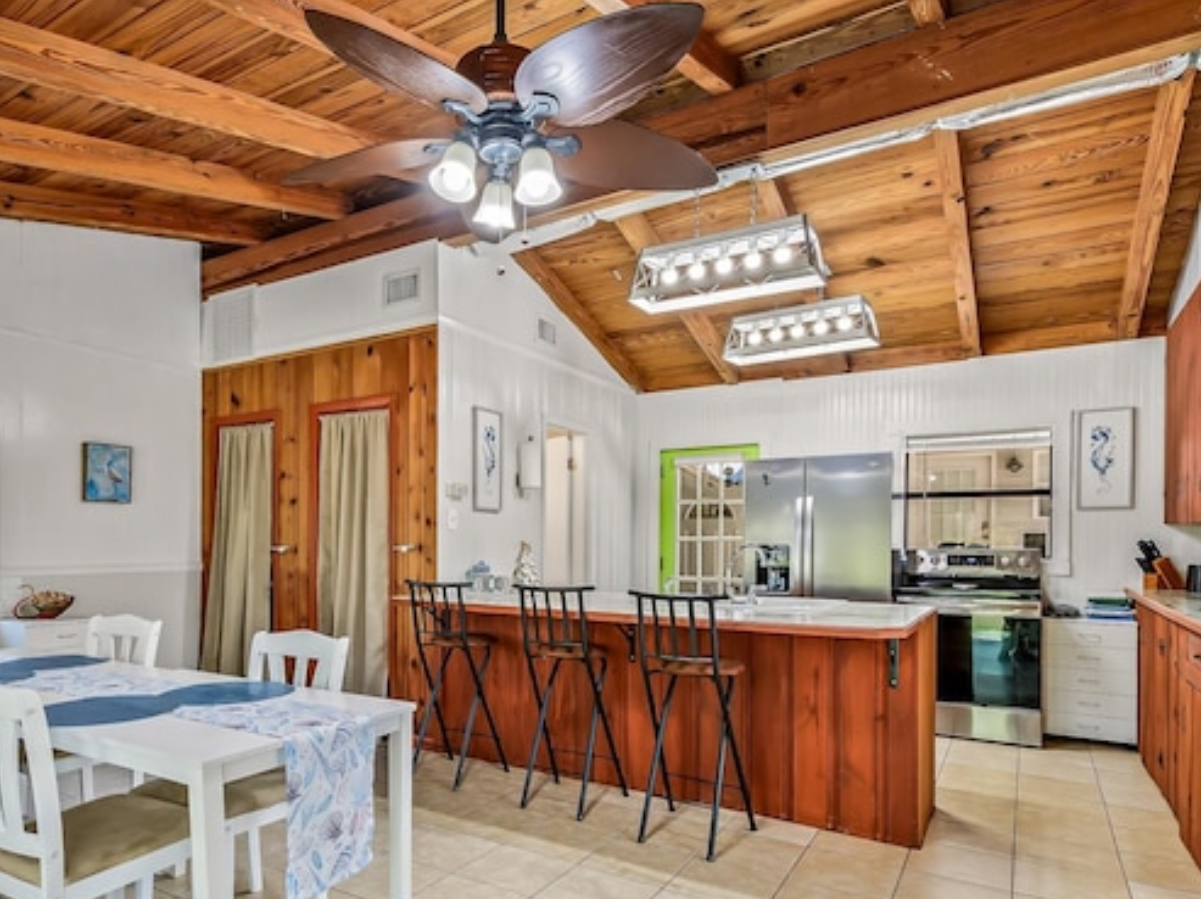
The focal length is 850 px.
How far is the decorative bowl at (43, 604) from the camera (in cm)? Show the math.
Edge pixels: (16, 600), (68, 610)
Physical size ≈ 30.3 cm
Apparent size = √((68 - 16)² + (610 - 600)²) = 53 px
Distance from the camera = focal length × physical size / apparent size = 850 × 30.3 / 53 = 485.9 cm
